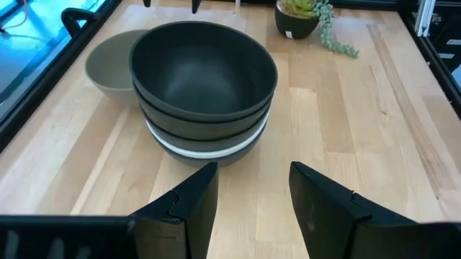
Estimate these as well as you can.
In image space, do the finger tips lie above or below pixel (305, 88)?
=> below
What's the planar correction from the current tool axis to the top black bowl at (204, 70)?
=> left: 4.8 centimetres and up: 2.6 centimetres
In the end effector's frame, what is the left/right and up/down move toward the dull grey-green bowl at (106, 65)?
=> left: 21.9 centimetres and up: 2.8 centimetres
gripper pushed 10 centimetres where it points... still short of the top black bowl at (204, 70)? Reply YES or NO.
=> YES
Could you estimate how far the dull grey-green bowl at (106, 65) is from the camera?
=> 38.1 centimetres
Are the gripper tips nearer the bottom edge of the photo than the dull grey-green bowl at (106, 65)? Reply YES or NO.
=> YES
